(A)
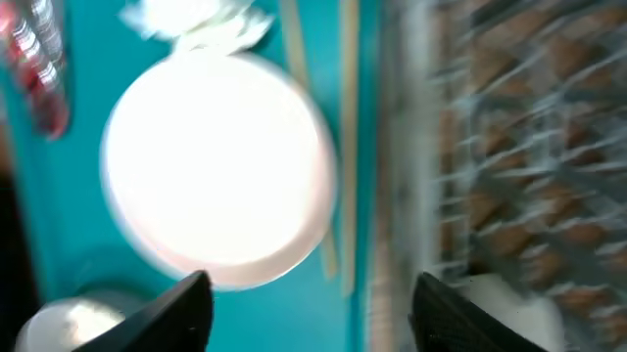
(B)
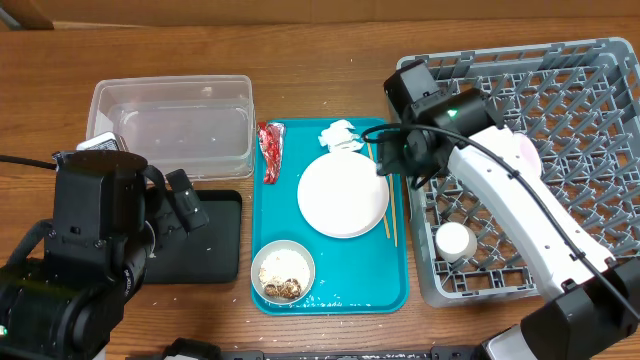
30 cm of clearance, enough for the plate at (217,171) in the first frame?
yes
